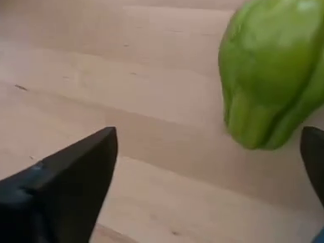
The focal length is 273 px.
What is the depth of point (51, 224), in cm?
6.0
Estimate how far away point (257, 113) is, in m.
0.16
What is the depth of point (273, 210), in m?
0.22
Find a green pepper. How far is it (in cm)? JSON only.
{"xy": [290, 63], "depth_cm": 13.7}
